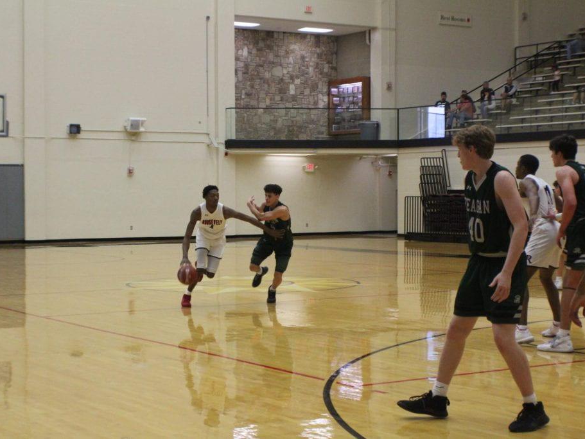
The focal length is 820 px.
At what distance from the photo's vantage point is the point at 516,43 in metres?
32.5

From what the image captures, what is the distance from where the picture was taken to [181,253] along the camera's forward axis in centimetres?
2060

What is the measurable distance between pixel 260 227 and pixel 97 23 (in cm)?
1794

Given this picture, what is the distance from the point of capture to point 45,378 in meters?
6.20

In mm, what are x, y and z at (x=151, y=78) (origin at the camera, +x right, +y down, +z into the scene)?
(-4649, -4628, 27041)

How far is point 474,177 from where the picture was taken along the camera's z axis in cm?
513

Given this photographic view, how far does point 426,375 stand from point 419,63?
25.7 meters

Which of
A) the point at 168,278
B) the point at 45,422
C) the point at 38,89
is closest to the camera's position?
the point at 45,422

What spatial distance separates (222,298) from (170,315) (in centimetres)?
173

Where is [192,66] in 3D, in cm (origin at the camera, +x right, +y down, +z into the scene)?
(-335, -515, 2769)

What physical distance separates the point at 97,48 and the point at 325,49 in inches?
369

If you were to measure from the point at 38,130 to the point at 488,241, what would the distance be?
22408mm

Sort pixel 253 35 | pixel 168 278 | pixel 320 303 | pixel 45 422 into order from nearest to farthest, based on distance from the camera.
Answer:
pixel 45 422 < pixel 320 303 < pixel 168 278 < pixel 253 35

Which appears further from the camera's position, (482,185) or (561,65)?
(561,65)

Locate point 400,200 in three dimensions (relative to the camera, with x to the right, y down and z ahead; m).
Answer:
(3.74, -0.67, 28.59)

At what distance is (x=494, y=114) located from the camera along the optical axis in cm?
2468

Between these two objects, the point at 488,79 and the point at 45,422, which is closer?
the point at 45,422

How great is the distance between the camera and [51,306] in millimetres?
10522

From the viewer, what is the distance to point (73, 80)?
85.0ft

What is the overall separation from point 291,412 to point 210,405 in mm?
567

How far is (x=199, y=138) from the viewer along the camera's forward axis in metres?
27.9

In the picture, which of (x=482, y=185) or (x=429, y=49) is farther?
(x=429, y=49)

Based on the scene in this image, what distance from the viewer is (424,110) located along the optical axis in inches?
1074
